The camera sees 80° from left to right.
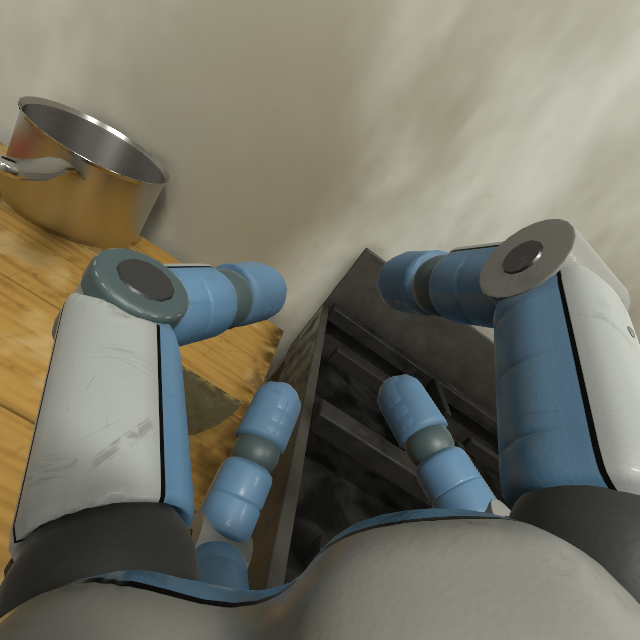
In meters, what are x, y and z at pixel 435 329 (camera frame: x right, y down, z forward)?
(0.191, 0.016, 0.633)

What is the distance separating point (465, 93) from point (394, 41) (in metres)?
0.12

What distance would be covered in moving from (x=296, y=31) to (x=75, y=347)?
596mm

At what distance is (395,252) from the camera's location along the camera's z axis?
61.8 cm

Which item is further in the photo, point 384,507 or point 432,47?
point 432,47

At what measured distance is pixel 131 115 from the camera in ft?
1.87

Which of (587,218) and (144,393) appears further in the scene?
(587,218)

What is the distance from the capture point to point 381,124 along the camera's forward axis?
0.55 meters

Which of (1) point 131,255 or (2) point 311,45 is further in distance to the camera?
(2) point 311,45

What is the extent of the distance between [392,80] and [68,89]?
1.549 feet

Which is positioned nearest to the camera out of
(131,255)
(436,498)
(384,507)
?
(131,255)

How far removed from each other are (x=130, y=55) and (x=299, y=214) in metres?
0.32

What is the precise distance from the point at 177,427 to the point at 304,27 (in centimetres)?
60.6

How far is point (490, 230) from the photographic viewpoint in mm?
593

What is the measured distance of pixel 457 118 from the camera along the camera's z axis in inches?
21.17

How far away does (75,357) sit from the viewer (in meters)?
0.06

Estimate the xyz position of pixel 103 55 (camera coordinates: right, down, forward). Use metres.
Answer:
(-0.307, -0.376, 0.543)

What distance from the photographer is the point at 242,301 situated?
0.11 metres

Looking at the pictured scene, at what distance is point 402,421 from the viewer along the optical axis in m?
0.15

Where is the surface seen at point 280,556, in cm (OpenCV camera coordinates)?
(-2.4, 14.6, 23.5)

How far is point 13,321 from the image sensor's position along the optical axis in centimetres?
34.7

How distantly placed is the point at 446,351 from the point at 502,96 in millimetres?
381

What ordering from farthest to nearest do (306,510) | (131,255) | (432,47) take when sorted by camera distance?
(432,47) > (306,510) > (131,255)
